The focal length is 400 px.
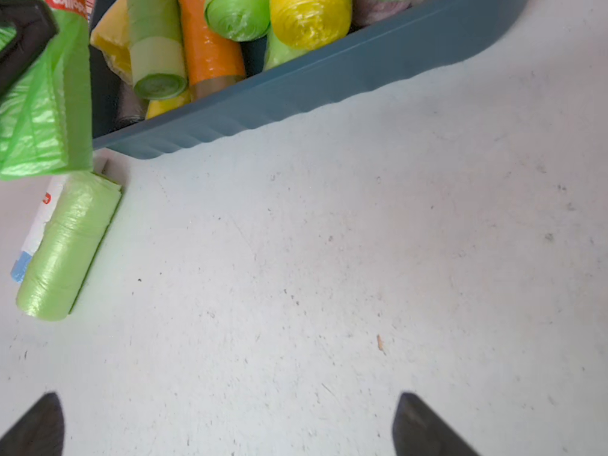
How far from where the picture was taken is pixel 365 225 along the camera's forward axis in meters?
0.26

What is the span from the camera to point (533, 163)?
22.2 cm

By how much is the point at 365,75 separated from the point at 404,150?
4.8 centimetres

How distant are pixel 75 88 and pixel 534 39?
23.6cm

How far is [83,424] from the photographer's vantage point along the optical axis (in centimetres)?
33.3

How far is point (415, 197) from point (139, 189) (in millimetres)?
256

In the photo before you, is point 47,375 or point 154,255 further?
point 47,375

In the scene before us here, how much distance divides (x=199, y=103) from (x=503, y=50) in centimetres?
17.6

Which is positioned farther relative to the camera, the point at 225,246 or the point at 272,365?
the point at 225,246

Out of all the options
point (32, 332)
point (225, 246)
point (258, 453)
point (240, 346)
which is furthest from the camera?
point (32, 332)

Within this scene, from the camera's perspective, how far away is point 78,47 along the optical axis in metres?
0.16

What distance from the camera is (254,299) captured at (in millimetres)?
281

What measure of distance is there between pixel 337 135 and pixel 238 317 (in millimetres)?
135

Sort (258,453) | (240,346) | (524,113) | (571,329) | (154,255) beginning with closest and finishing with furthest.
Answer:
1. (571,329)
2. (524,113)
3. (258,453)
4. (240,346)
5. (154,255)

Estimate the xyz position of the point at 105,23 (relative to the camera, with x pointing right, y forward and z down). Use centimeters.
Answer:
(-17.2, 31.1, -16.4)

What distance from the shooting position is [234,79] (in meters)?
0.28

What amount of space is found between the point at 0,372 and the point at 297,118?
0.42 meters

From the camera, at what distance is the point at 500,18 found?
0.21 metres

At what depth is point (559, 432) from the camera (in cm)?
19.7

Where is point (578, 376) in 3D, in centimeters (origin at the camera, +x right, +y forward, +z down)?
(10.9, 19.9, 5.5)

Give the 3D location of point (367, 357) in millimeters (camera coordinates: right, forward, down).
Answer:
(31, 239, 65)

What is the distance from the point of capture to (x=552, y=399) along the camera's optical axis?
0.20 m

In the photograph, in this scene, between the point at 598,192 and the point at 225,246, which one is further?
the point at 225,246
